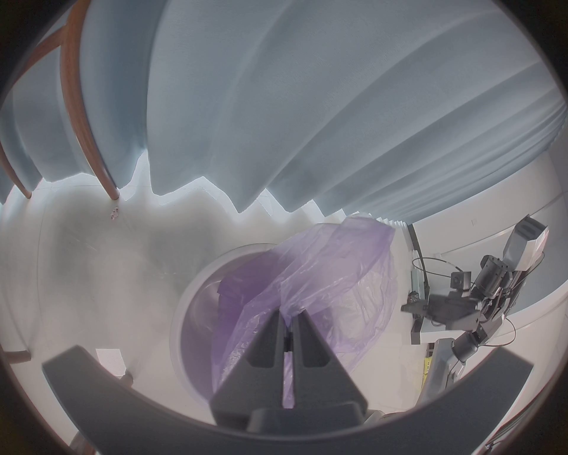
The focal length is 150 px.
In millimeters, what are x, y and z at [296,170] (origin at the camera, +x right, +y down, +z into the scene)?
(31, -148, 381)

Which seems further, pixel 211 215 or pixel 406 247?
pixel 406 247

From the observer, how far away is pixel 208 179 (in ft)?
1.294

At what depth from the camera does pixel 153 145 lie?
0.585 feet

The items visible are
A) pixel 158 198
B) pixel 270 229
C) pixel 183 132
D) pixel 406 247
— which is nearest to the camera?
pixel 183 132

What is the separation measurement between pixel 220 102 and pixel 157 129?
109mm

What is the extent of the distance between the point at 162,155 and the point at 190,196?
17.9cm

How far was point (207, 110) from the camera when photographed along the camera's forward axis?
0.647 feet

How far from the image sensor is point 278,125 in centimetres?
21.8

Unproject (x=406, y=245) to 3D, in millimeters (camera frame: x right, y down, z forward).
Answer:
(1471, 215, 1553)

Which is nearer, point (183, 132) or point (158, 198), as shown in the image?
point (183, 132)

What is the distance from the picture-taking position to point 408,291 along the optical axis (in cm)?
118.9

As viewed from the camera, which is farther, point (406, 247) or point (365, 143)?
point (406, 247)

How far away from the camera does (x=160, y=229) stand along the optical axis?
313 mm

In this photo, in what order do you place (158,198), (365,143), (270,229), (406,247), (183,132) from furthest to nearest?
(406,247)
(270,229)
(158,198)
(365,143)
(183,132)

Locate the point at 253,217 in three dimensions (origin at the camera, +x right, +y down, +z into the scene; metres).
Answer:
(-0.102, -0.034, 0.489)

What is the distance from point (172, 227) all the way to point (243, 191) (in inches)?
7.97

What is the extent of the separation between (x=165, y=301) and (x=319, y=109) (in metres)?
0.465

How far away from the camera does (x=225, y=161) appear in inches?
12.64

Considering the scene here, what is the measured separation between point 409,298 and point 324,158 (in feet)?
5.207

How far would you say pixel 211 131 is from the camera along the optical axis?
254mm

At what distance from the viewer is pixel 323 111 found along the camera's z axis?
0.588 ft

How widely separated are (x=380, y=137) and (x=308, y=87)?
7.12 inches
